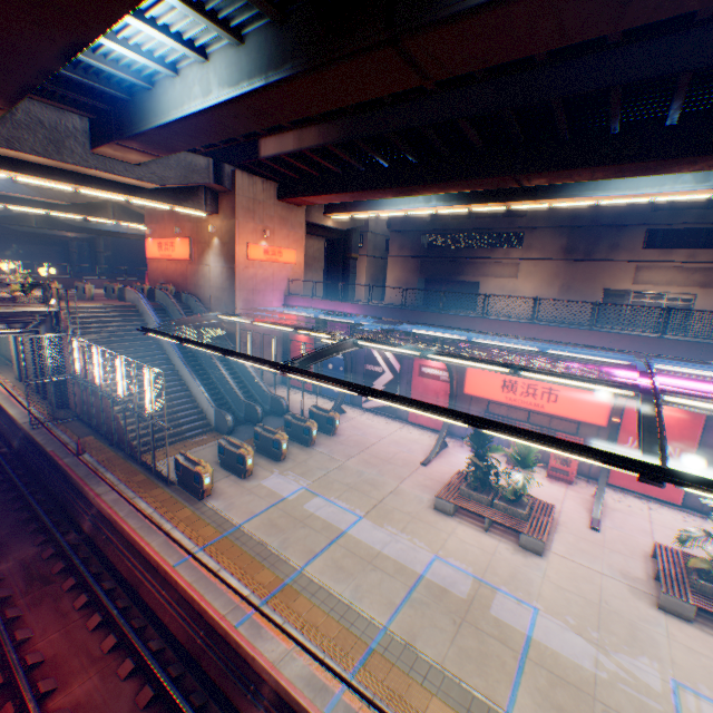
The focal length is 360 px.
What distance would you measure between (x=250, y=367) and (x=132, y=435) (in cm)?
838

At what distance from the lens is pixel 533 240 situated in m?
35.4

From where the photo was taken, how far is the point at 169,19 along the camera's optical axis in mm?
9734

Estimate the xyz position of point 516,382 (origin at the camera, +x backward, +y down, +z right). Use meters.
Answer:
(-18.19, 1.34, 8.16)

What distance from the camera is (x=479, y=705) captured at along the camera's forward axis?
766cm

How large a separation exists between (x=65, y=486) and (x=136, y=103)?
16191 mm

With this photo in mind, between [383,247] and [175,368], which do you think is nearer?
[175,368]

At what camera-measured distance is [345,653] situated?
8547mm

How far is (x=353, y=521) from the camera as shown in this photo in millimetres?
13164

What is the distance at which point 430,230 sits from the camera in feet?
136

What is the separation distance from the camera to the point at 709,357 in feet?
46.3

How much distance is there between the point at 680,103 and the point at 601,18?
8464mm

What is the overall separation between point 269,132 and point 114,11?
1063cm

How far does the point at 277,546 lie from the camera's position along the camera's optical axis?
1174 cm

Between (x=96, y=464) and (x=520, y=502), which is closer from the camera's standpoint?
(x=520, y=502)

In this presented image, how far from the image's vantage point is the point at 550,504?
14086mm

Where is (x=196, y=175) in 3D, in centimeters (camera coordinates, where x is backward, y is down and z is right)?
(-2102, -1067, -942)

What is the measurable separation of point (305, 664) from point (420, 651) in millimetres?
2777

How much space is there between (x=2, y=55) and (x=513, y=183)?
18920mm

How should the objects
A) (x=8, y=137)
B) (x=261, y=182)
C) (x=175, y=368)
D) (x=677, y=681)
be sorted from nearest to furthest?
(x=677, y=681) < (x=8, y=137) < (x=175, y=368) < (x=261, y=182)

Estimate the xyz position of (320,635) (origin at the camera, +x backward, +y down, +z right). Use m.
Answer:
(-8.92, 6.98, -0.91)

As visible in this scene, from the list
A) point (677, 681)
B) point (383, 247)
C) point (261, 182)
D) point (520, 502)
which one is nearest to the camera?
point (677, 681)

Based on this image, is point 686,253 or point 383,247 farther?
point 383,247
